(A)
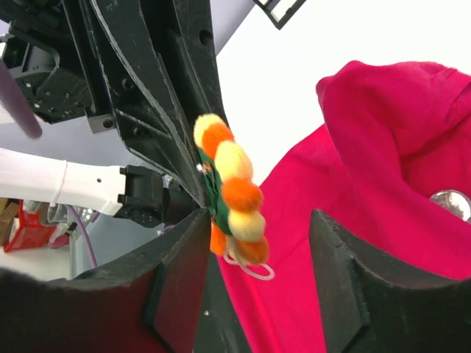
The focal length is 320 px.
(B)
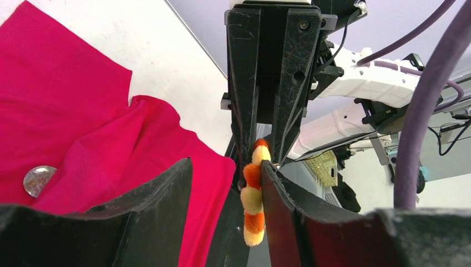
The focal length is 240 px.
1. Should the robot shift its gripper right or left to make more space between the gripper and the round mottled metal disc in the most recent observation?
right
